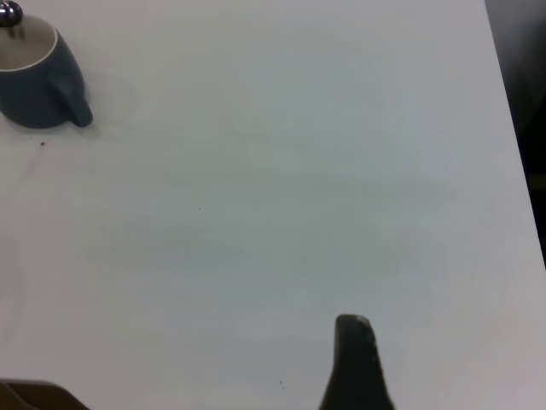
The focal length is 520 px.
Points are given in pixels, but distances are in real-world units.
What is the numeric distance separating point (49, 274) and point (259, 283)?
0.644 feet

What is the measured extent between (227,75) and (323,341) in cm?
32.5

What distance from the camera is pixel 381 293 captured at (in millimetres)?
486

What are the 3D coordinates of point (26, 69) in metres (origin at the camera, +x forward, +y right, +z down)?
(0.486, -0.224, -0.130)

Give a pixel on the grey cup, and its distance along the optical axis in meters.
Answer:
(34, 85), 0.502 meters

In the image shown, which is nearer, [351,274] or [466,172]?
[351,274]

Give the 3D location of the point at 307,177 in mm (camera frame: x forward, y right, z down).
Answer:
(544, 41, -34)

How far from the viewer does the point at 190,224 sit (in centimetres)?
51.5

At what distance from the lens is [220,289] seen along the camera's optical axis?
0.484 metres

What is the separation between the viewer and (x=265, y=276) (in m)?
0.491

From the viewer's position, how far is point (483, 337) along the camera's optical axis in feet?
1.539

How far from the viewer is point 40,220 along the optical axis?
0.514 m

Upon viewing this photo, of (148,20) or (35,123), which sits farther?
(148,20)

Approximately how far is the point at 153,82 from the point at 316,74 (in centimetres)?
19.0

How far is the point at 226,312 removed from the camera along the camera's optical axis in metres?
0.474

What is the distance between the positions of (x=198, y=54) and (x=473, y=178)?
34.4 centimetres

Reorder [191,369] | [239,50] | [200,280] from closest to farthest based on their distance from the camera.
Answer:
[191,369] → [200,280] → [239,50]

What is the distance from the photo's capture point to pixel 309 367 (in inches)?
17.83
